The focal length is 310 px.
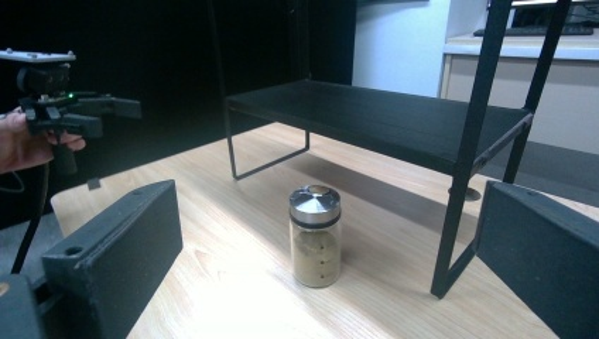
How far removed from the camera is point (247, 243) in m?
0.538

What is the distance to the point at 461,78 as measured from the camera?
1559 mm

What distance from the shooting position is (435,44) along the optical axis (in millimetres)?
1566

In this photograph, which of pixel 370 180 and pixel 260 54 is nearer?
pixel 370 180

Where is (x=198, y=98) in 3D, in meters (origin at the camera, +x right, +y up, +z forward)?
(-0.478, 0.347, 1.465)

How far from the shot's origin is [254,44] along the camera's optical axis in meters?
1.629

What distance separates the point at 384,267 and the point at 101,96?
23.01 inches

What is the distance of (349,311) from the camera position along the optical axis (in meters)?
0.401

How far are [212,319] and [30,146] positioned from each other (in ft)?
1.314

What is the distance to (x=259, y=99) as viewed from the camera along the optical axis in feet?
2.020

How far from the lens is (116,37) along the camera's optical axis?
1.200 meters

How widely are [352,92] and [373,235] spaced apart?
285 millimetres

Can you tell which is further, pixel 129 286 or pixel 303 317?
pixel 303 317

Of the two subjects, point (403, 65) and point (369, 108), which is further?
point (403, 65)

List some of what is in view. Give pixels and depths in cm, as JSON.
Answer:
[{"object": "small jar", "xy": [315, 235], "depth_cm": 40.7}]

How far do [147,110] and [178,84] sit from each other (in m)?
0.185

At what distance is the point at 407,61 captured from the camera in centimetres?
170.7

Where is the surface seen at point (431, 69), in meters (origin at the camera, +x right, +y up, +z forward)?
(0.709, 0.536, 1.626)
